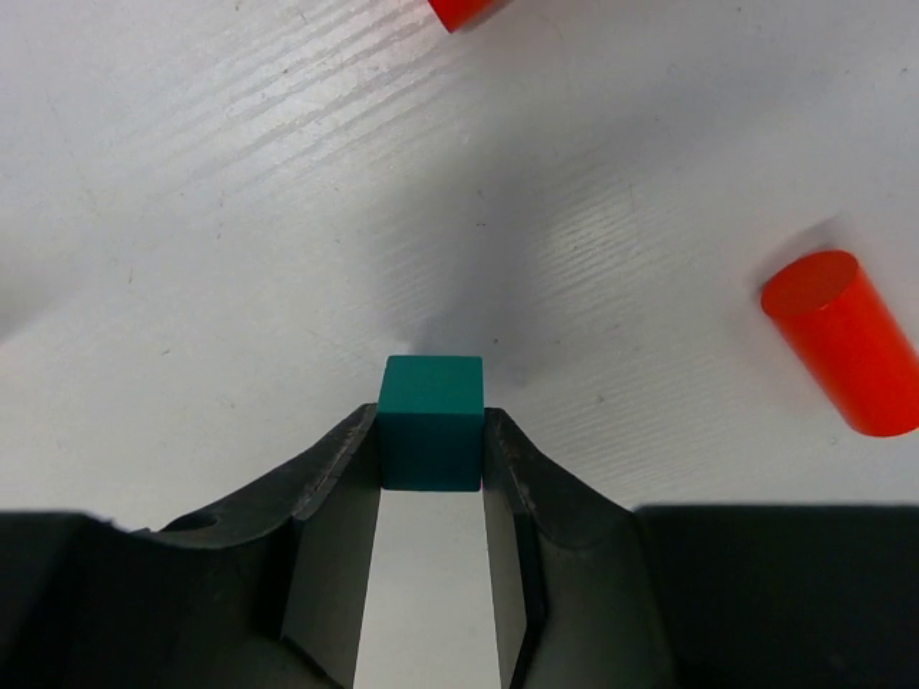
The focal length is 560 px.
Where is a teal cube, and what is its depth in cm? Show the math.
Pixel: (431, 428)
Edges: (430, 356), (430, 490)
Span in pixels = 490 - 356 = 134 px
Actual span ≈ 3.5 cm
Depth = focal length · actual span / span in pixels = 560 · 3.5 / 134 = 14.6 cm
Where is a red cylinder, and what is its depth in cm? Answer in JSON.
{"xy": [847, 345], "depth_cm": 14.0}
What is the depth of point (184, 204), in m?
0.152
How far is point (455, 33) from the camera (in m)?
0.130
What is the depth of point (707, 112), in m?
0.135
